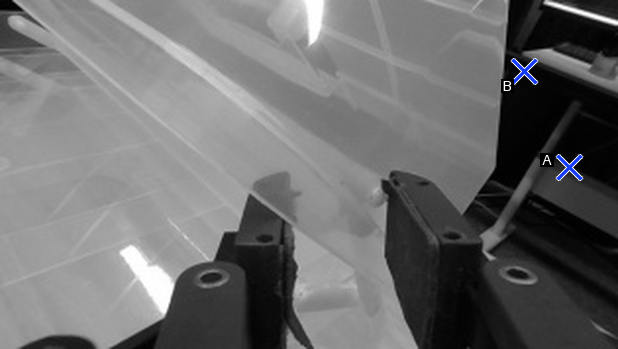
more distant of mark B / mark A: Mark A.
